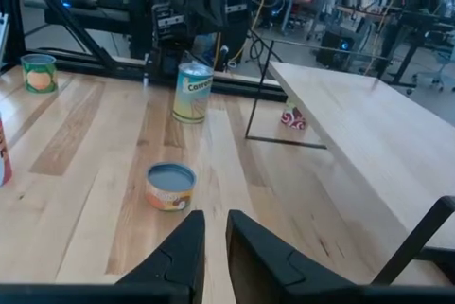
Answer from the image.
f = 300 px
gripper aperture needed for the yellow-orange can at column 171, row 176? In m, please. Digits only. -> 0.058
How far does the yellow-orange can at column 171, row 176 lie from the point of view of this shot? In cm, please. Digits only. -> 39.5
